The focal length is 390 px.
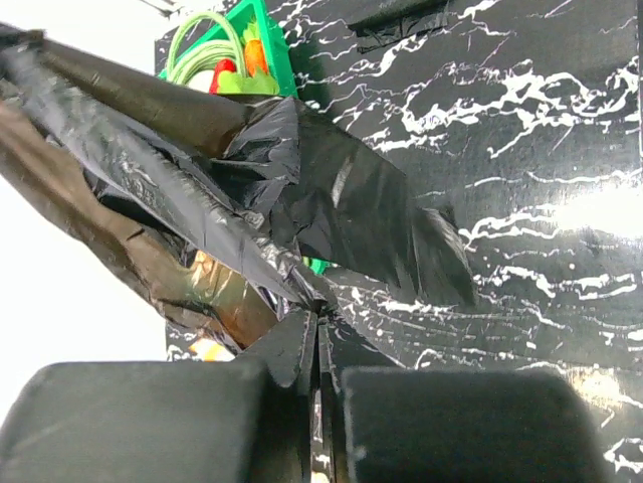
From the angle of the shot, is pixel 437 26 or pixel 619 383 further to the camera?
pixel 437 26

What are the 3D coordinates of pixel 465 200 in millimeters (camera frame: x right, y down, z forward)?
(153, -48, 420)

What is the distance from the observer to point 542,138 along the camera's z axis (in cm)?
37.7

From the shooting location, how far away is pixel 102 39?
65.6 centimetres

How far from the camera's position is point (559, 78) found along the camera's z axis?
1.207ft

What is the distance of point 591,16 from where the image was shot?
0.353 m

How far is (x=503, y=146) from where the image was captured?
39.6 cm

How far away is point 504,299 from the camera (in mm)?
401

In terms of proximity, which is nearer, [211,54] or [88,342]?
[211,54]

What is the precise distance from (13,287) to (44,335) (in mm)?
83

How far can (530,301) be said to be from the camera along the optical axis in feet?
1.270

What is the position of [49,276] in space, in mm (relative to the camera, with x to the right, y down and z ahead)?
(-409, 46, 580)

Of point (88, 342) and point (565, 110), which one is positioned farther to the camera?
point (88, 342)

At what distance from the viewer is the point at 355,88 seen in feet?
1.608

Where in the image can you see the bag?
(333,200)

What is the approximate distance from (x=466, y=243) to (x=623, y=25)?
0.233 metres

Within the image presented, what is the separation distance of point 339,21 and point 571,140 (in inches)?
12.42

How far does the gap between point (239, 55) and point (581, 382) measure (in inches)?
21.39
